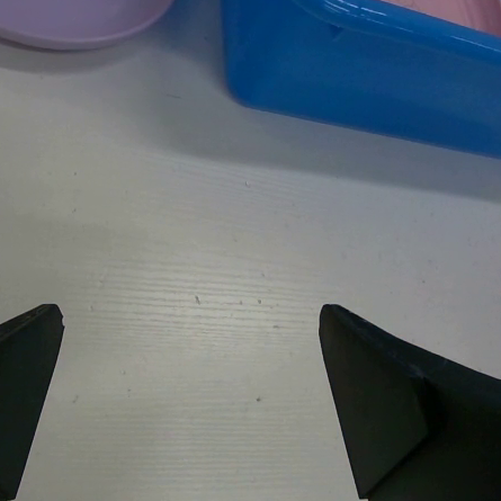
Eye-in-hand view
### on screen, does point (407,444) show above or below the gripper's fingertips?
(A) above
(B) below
B

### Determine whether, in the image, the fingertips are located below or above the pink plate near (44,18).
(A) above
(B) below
B

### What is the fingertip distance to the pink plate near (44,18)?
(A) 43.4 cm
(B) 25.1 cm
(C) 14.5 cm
B

